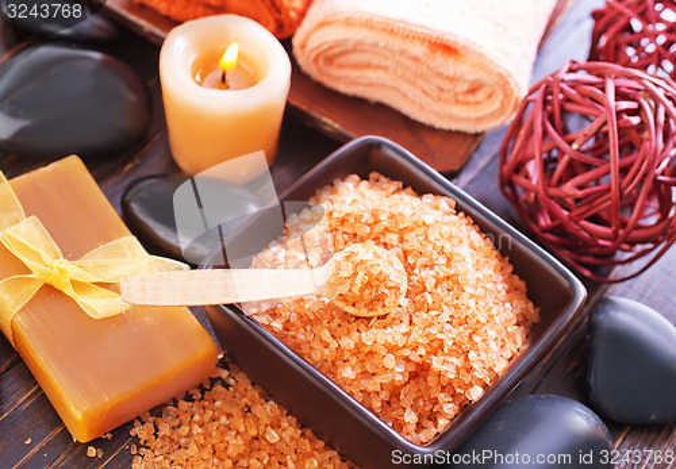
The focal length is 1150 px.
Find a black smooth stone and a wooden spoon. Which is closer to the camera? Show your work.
Black smooth stone: at (162, 219), depth ≈ 46.2 cm
Wooden spoon: at (331, 280), depth ≈ 40.9 cm
Compare the depths: 40.9 < 46.2
Answer: wooden spoon
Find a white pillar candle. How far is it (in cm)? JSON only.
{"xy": [215, 107], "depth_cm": 44.7}
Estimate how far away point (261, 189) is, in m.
0.490
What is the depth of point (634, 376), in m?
0.444
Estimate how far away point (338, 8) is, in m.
0.466
